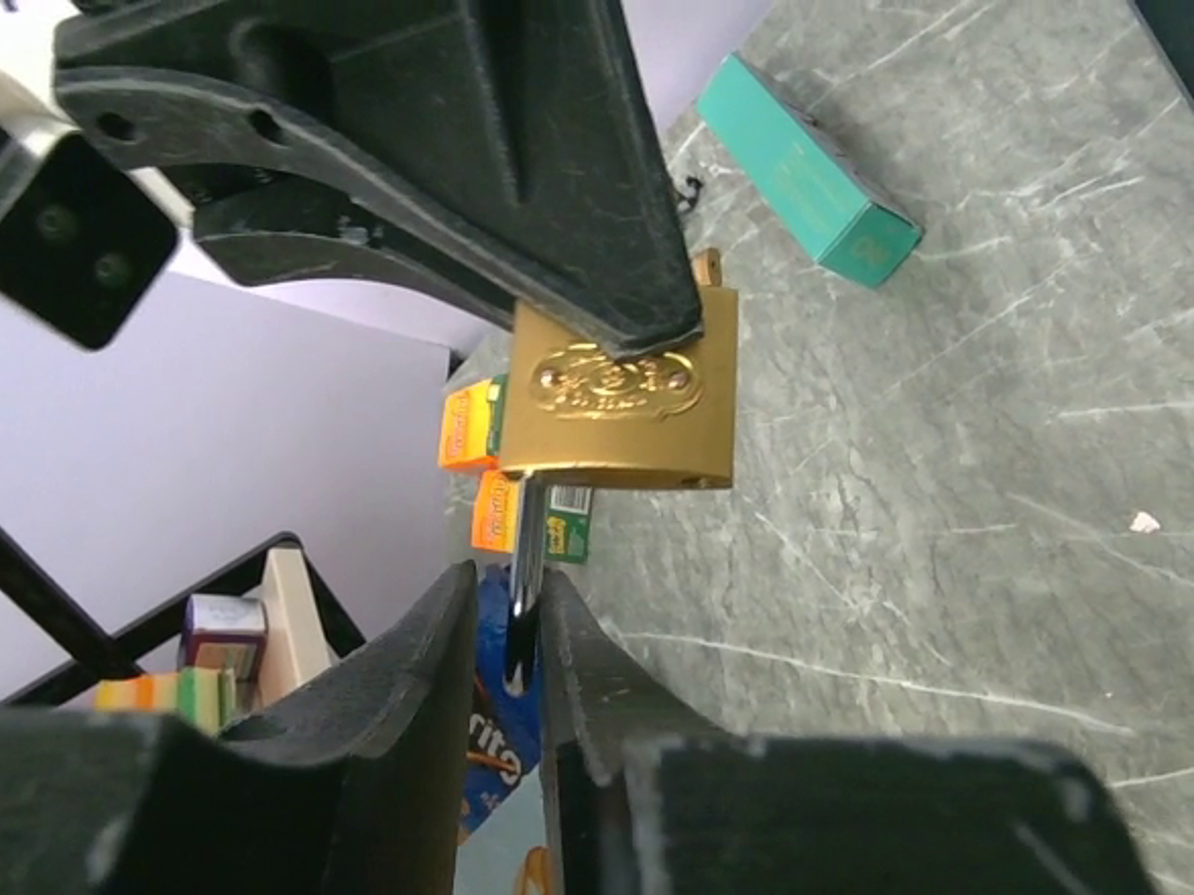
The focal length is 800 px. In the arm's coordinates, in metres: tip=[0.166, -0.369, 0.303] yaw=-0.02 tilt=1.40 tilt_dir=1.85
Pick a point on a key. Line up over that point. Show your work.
Key: pixel (527, 554)
Going straight down, the gripper lands: right of the picture
Offset right in the picture: about 0.014 m, after correcting for the viewing angle (in raw pixels, the point is left of the landing spot)
Offset up in the picture: about 0.003 m
Picture right, in the arm's axes = (cos(yaw), sin(yaw)) = (cos(-0.02), sin(-0.02)) = (1.000, -0.020)
Picture up, in the arm's axes = (-sin(yaw), cos(yaw)) = (0.020, 1.000)
Move = offset right * picture right + offset up * picture up = 0.014 * (1.000, -0.020) + 0.003 * (0.020, 1.000) = (0.014, 0.003) m
Target = tip + move = (0.166, -0.369) + (0.014, 0.003) = (0.180, -0.366) m
Length of the move = sqrt(0.014^2 + 0.003^2) = 0.014 m
Lined up to begin with (within 0.02 m)? 0.014 < 0.02, so yes
